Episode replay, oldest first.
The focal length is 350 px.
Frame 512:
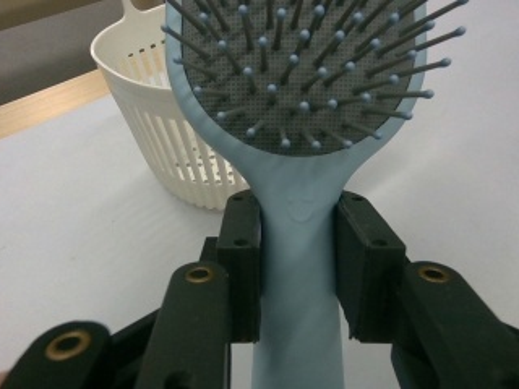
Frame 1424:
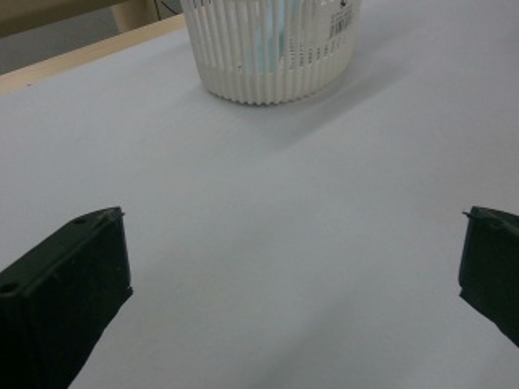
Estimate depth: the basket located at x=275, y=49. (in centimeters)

About 24.9 cm

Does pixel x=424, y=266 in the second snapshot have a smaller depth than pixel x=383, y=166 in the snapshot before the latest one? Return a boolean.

True

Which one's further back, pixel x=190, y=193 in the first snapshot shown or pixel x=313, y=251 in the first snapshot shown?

Pixel x=190, y=193 in the first snapshot shown

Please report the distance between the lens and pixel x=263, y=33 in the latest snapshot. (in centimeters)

About 24.1 cm

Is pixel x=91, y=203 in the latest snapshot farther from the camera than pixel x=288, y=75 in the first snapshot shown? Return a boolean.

True

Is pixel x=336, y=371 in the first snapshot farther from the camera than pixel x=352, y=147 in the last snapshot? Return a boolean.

False

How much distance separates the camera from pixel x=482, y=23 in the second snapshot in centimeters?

About 38.4 cm

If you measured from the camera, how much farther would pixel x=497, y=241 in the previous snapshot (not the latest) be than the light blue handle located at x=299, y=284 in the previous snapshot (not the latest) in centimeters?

About 12.8 cm

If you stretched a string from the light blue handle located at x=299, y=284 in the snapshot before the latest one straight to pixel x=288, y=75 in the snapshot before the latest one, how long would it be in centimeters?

About 5.1 cm

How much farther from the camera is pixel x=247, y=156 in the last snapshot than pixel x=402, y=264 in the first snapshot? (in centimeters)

17.8 cm

